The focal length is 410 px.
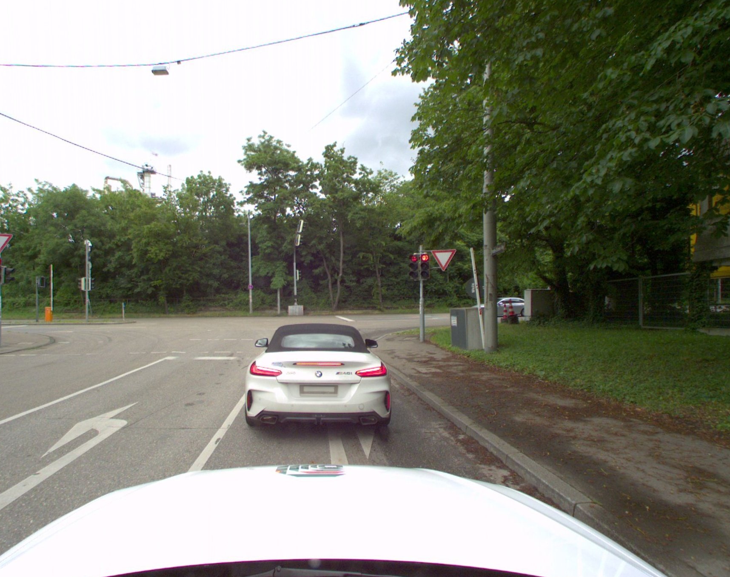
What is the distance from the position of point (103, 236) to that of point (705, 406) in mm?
46170

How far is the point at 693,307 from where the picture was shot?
14463 mm

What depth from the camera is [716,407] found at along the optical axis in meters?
5.69

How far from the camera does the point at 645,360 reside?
896cm

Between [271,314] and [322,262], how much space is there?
7.47 m

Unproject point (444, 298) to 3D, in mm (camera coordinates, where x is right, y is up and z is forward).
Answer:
(7492, -1099, 43092)

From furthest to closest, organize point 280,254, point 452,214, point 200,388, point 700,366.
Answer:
point 280,254
point 452,214
point 700,366
point 200,388

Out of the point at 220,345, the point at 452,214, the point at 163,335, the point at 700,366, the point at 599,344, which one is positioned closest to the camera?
the point at 700,366

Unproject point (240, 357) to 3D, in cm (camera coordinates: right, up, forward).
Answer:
(-370, -199, 1160)

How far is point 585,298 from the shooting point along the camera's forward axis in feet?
69.5

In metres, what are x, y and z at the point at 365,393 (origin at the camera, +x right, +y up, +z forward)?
(-0.03, -1.18, 4.69)

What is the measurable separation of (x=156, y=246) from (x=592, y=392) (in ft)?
116

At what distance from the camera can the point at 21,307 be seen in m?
36.1

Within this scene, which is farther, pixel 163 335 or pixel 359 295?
pixel 359 295

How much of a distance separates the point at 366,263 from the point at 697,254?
93.5 ft

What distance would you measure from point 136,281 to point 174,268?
434cm

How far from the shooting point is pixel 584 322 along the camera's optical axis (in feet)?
62.0

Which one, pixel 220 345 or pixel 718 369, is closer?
pixel 718 369

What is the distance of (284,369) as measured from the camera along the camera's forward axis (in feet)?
15.2

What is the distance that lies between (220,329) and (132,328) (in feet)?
20.2

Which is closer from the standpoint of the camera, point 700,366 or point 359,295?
point 700,366

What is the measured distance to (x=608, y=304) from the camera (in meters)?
18.2

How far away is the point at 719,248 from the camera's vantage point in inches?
535
